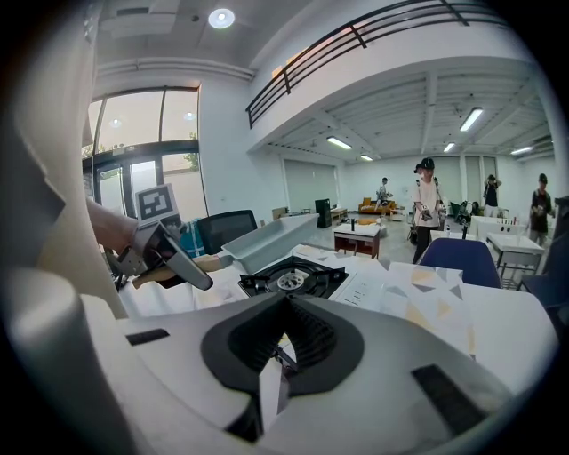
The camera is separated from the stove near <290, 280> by 33.0 cm.
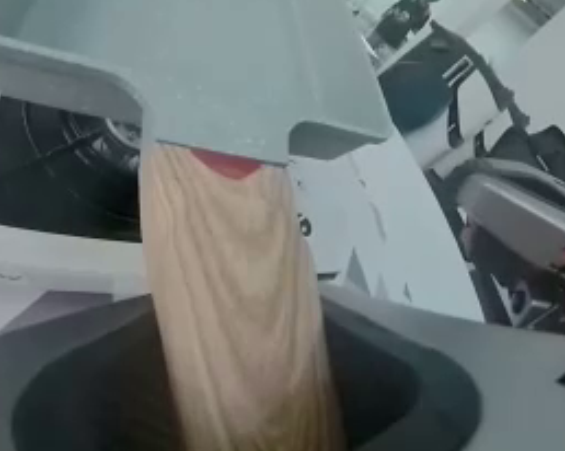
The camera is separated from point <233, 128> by 9.7 cm.
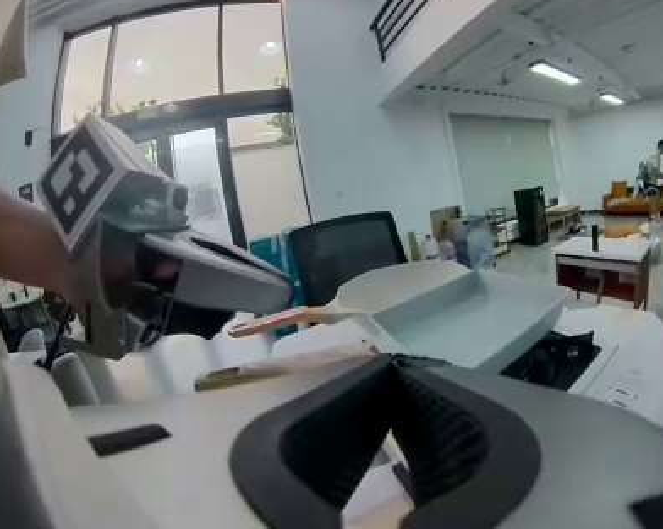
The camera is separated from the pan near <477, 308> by 33.0 cm.
